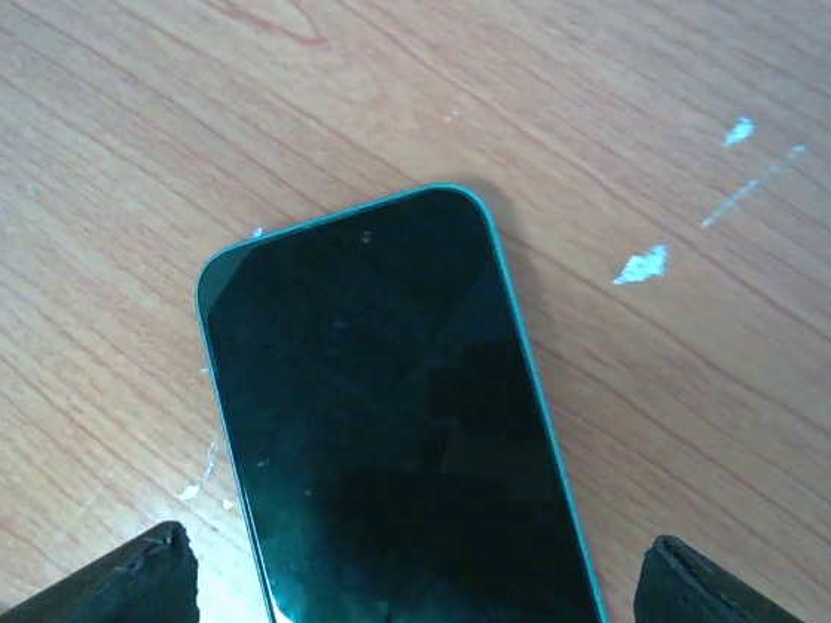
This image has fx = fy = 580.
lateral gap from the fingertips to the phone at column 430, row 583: right 2 millimeters
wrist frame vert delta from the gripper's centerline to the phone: down 28 millimeters
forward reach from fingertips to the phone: 17 millimeters
